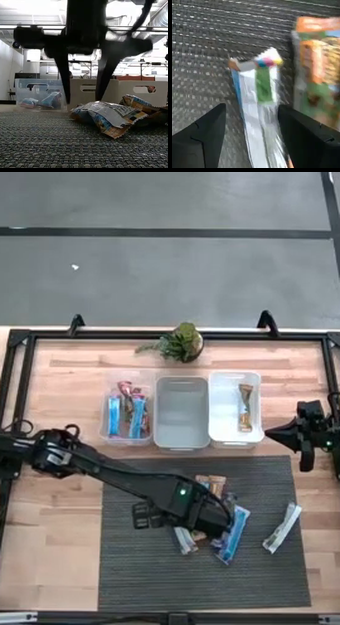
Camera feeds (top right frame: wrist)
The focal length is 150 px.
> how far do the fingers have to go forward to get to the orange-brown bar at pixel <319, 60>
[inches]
0.6 inches
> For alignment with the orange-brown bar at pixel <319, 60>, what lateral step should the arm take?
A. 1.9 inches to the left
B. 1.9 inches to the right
B.
